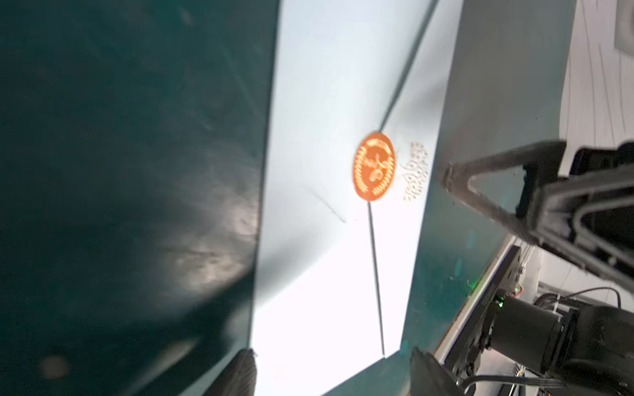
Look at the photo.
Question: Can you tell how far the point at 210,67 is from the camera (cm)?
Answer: 8.2 cm from the camera.

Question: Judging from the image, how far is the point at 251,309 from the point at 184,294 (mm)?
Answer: Straight line: 26 mm.

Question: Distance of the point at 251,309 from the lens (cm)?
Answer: It's 10.5 cm away.

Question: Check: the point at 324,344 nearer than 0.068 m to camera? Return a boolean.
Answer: False

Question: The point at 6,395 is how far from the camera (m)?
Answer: Roughly 0.067 m.

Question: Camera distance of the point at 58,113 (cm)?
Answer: 6.4 cm, roughly.

